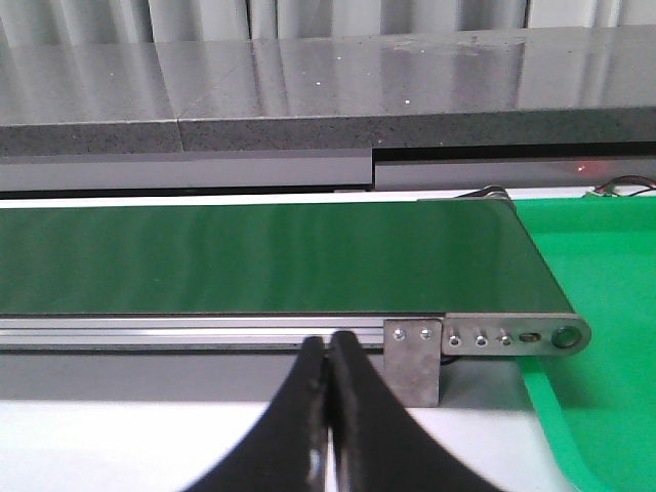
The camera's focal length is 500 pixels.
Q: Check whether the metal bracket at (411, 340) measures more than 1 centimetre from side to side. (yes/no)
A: Yes
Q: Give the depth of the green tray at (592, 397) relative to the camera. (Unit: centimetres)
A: 31.8 centimetres
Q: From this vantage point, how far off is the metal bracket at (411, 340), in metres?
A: 0.297 metres
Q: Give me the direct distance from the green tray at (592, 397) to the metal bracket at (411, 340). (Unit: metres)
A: 0.125 metres
